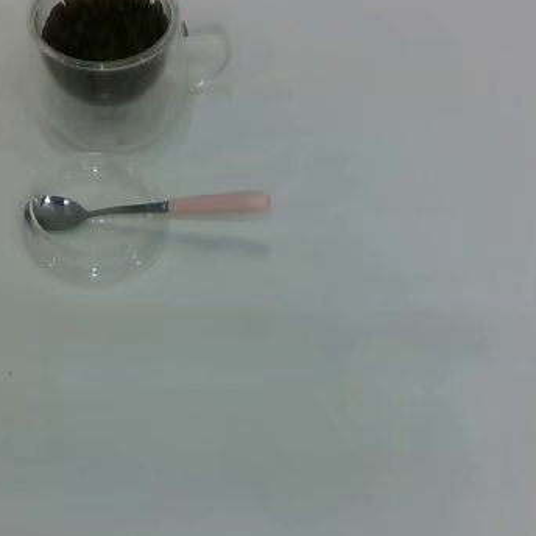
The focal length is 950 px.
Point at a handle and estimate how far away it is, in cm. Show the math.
Pixel: (251, 201)
Edges: (168, 206), (269, 201)
Apparent span = √((269 − 168)² + (206 − 201)²) = 101 px
Real span ≈ 6.0 cm
Depth = focal length × real span / apparent span = 950 × 6.0 / 101 = 56.4 cm
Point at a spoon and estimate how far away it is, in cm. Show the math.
Pixel: (58, 214)
Edges: (24, 213), (267, 210)
Apparent span = √((267 − 24)² + (213 − 210)²) = 243 px
Real span ≈ 14.3 cm
Depth = focal length × real span / apparent span = 950 × 14.3 / 243 = 55.9 cm
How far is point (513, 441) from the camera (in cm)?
49.5
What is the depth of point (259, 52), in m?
0.623
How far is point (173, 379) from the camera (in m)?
0.513
